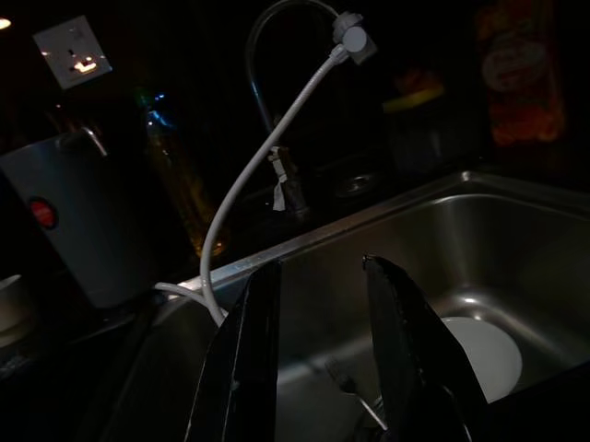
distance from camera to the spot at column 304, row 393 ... 0.49 meters
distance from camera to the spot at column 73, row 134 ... 0.43 meters
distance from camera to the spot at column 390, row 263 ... 0.10 meters
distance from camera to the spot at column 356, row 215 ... 0.48 meters
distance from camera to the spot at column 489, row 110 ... 0.51 meters
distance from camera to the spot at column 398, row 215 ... 0.48 meters
